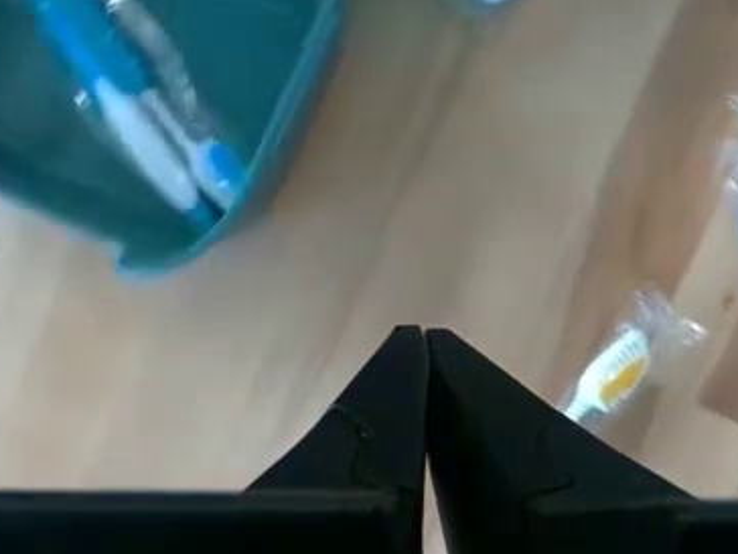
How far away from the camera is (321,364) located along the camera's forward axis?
259mm

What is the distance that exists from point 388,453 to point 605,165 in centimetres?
21.4

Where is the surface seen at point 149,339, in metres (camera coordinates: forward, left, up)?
(0.264, 0.088, -0.025)

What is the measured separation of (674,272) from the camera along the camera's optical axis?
9.82 inches

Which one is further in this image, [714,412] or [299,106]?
[714,412]

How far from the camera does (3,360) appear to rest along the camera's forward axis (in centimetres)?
26.8

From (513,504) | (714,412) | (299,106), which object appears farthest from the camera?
(714,412)

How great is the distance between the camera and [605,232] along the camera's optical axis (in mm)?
252

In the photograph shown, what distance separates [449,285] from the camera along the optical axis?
25.6 centimetres

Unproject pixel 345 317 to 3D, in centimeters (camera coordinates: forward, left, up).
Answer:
(25.9, 0.9, -1.6)

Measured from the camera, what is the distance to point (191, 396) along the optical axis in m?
0.263

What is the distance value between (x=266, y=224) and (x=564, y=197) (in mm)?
117

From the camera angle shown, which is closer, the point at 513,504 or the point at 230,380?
the point at 513,504

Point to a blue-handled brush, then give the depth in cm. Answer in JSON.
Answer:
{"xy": [124, 88], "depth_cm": 24.8}

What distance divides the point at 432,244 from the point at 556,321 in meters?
0.056

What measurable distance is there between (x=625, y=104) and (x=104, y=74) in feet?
0.658

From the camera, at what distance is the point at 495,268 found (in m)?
0.255

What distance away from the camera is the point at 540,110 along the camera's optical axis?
0.832 ft
